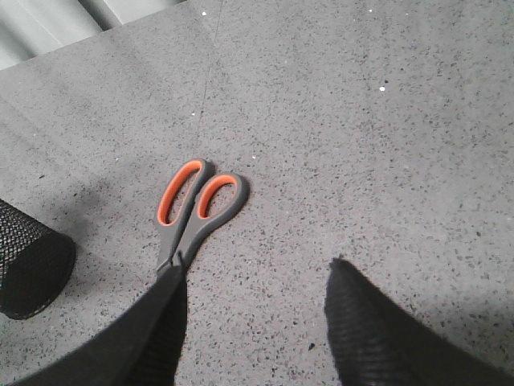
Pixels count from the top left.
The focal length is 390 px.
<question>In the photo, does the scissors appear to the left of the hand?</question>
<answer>Yes.</answer>
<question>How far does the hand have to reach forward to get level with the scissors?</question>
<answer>Around 18.1 cm.</answer>
